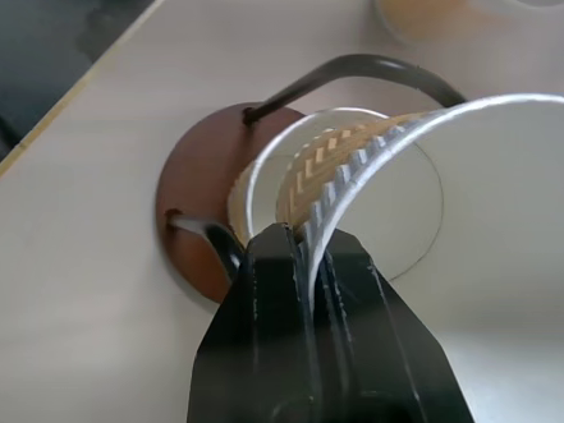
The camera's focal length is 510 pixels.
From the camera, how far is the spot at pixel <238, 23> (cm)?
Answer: 26.3 cm.
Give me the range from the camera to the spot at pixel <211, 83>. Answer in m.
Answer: 0.257 m.
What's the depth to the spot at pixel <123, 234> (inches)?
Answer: 9.6 in.
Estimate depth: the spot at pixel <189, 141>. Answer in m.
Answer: 0.251 m.
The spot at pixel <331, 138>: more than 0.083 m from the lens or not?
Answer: Yep.
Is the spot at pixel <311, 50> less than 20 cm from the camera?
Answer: Nope.
